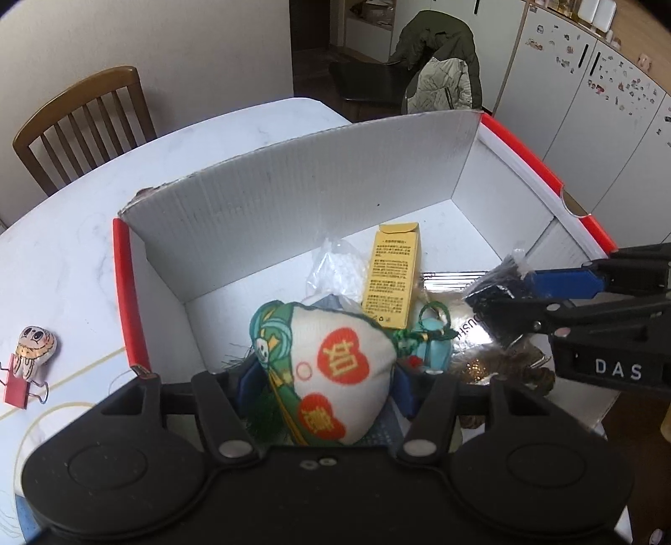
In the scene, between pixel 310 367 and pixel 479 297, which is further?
pixel 479 297

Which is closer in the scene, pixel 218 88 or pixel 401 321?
pixel 401 321

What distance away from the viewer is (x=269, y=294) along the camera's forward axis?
9.42 inches

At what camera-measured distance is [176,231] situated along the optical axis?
0.576ft

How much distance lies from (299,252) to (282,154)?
0.314ft

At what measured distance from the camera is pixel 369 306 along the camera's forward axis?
0.202m

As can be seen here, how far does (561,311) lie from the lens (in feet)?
0.362

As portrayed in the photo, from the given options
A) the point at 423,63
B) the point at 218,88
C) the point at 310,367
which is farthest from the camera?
the point at 423,63

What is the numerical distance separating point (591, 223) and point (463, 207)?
142 mm

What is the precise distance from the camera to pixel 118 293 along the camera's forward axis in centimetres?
12.0

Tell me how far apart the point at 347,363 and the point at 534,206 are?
0.197 metres

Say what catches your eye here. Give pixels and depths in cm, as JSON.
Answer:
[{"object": "embroidered pouch", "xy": [331, 369], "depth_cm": 11.5}]

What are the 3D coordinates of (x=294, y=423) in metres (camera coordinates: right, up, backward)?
(-0.014, -0.056, -0.119)

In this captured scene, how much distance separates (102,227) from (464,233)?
0.381 metres

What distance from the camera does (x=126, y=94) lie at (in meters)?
0.642

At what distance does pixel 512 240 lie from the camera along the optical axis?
9.36 inches

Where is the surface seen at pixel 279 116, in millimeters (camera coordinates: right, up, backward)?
(-66, 227, -372)

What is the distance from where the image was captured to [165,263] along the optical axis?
7.46 inches
